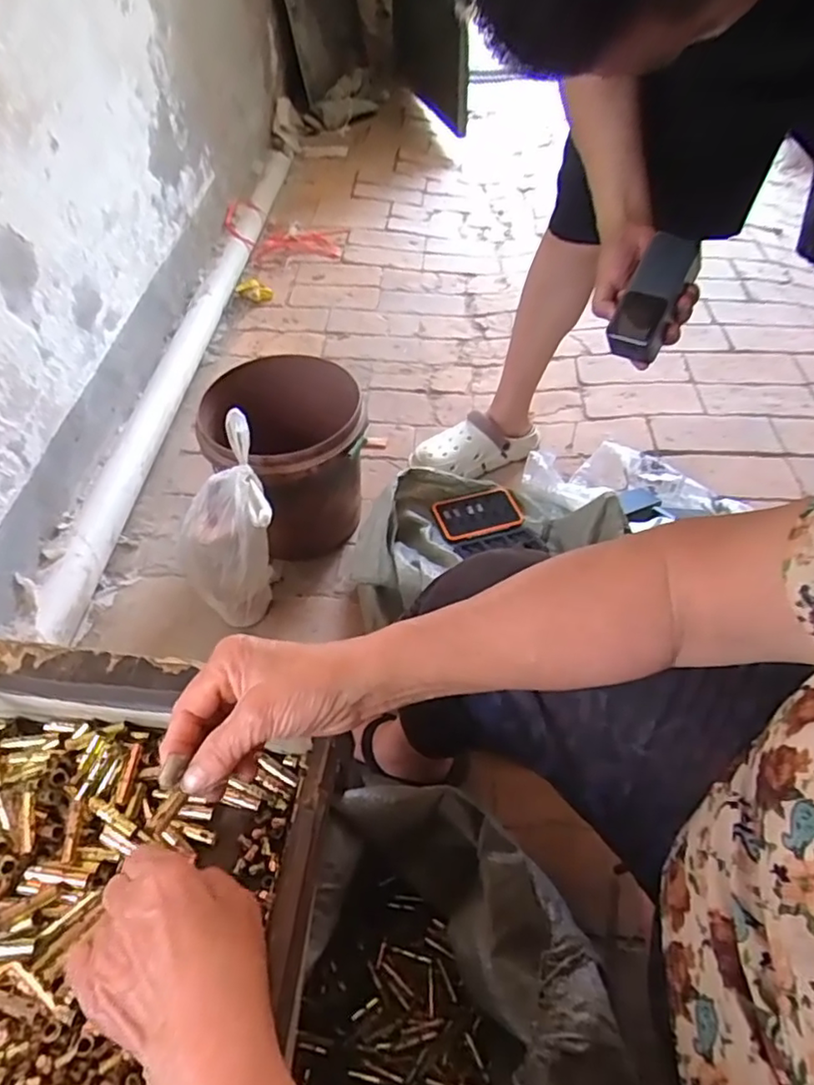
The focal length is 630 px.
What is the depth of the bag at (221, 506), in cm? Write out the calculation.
Edges: (232, 408), (230, 626)
Physical size ~ 32.7 cm
Apparent size = sqrt((232 - 230)**2 + (626 - 408)**2) = 218 px
Depth = focal length * physical size / apparent size = 630 * 32.7 / 218 = 94.5 cm
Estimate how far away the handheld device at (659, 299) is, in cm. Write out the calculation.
Edges: (683, 238), (623, 359)
Physical size ~ 15.3 cm
Apparent size = sqrt((683 - 623)**2 + (359 - 238)**2) = 135 px
Depth = focal length * physical size / apparent size = 630 * 15.3 / 135 = 71.4 cm
